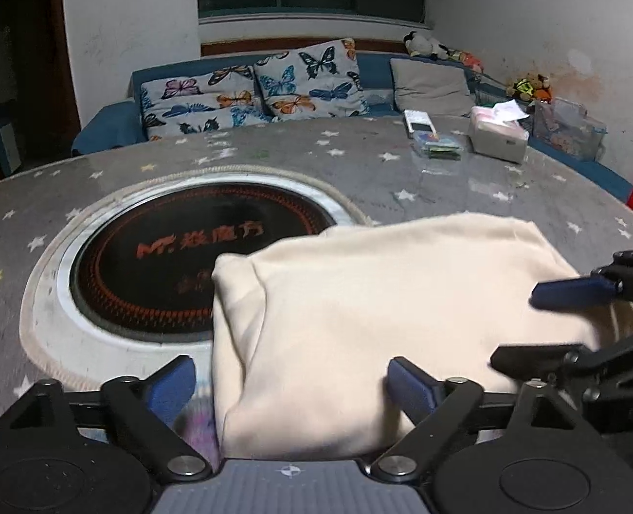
Q: Between the spot at pixel (337, 100) and the spot at pixel (420, 394), which is at greater depth? Tell me briefly.
A: My answer is the spot at pixel (337, 100).
Q: distance from the spot at pixel (536, 245) to the spot at pixel (420, 394)? A rough figure will do. Tell me briefly.
A: It's about 0.21 meters.
Q: Next, the distance between the spot at pixel (254, 138) and the spot at pixel (337, 100). A rough figure will do. Tell me briefly.
A: About 1.59 meters, straight-line.
Q: Estimate the distance between the camera and the spot at pixel (55, 295). A rough figure will do. Tell me briefly.
A: The camera is 0.23 meters from the spot at pixel (55, 295).
Q: How far does the spot at pixel (68, 25) lie from the point of view of this shot? A rough figure will do. Tell me briefly.
A: 1.35 meters, roughly.
